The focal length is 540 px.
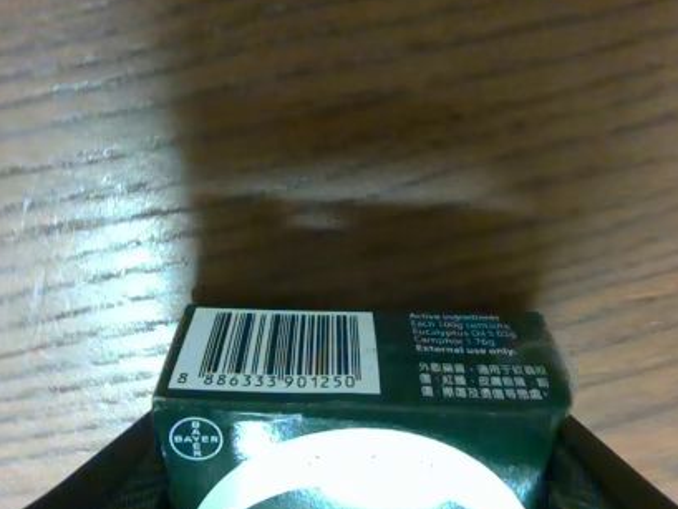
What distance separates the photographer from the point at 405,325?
0.087 metres

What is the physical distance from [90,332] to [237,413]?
0.041 meters

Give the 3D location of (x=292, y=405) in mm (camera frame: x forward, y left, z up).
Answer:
(73, 6, -20)

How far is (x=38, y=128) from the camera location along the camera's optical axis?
0.080 m

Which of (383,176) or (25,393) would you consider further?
(25,393)

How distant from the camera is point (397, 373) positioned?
7.8cm

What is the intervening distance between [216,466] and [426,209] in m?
0.050

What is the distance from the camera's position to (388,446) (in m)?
0.075

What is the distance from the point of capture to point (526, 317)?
91 millimetres

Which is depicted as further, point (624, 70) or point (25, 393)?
point (25, 393)

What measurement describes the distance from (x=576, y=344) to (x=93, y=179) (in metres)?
0.092

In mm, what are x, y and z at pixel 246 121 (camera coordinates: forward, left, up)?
(80, 14, 20)

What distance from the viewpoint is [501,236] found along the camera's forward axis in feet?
0.300

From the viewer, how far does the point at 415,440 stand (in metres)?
0.075

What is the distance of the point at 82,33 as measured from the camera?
0.242 feet

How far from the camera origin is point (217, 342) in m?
0.083

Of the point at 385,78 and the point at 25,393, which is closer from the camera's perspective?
the point at 385,78

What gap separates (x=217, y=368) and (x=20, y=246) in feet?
0.133

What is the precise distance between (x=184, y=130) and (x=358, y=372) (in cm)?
4.4

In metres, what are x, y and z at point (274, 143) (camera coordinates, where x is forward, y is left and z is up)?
(0.082, 0.010, 0.017)
